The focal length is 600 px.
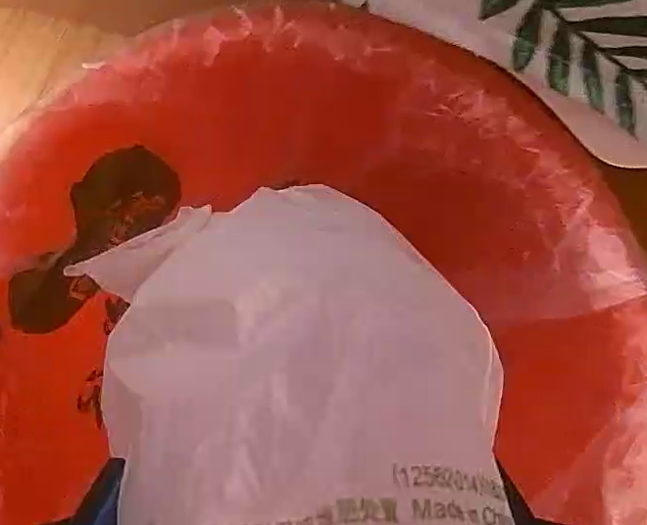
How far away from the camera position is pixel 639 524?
0.509 ft

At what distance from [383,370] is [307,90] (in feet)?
0.534

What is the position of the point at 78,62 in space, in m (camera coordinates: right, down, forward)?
(-0.247, -0.211, 0.563)

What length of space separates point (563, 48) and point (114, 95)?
0.554ft

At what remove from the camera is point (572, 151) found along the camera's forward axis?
0.589 ft

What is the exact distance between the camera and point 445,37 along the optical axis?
157 millimetres

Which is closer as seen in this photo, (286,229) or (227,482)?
(227,482)

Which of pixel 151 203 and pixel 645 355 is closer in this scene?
pixel 645 355

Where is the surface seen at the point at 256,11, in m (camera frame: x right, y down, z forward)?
(-0.024, -0.094, 0.212)

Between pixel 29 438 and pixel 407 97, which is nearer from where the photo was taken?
pixel 407 97

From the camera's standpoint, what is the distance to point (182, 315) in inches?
3.72

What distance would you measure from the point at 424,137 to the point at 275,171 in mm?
94

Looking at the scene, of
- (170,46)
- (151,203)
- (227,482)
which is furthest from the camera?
(151,203)

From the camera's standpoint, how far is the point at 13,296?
0.247 meters

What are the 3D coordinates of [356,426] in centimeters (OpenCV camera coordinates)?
(0.5, 2.3, 8.3)

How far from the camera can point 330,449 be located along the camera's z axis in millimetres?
80

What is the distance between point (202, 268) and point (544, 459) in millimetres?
147

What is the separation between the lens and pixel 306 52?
0.693 ft

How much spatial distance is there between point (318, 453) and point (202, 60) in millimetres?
179

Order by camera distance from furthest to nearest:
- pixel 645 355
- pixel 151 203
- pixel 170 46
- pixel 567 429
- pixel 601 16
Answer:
pixel 151 203
pixel 170 46
pixel 567 429
pixel 645 355
pixel 601 16

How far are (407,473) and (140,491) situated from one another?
0.135 ft

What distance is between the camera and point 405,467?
3.17 inches

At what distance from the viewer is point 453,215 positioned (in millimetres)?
248
